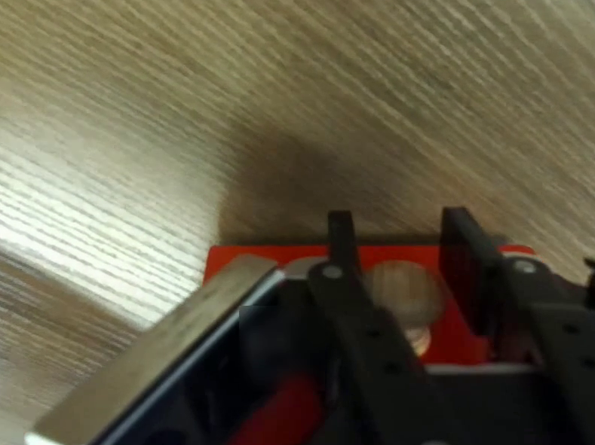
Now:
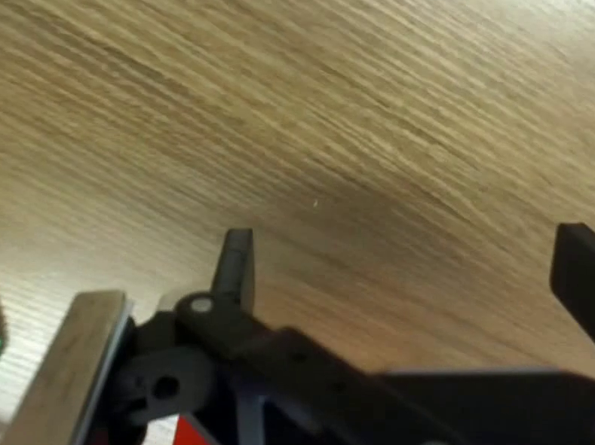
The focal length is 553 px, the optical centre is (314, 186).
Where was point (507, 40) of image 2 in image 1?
out of view
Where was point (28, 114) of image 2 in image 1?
out of view
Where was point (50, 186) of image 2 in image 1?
out of view
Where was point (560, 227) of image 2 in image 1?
on the gripper
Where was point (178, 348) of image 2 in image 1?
on the gripper
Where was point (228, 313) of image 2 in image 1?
on the gripper
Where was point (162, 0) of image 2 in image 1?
out of view
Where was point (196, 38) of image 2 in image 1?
out of view
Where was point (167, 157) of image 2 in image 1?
out of view
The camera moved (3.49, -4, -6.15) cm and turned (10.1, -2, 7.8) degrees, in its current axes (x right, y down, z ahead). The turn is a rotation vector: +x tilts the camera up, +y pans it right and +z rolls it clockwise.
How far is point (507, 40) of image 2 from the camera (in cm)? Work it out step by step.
Match in image 1: out of view, so can't triangulate
Depth ~ 21.7 cm
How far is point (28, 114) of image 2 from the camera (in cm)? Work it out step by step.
Match in image 1: out of view, so can't triangulate
Depth ~ 21.8 cm
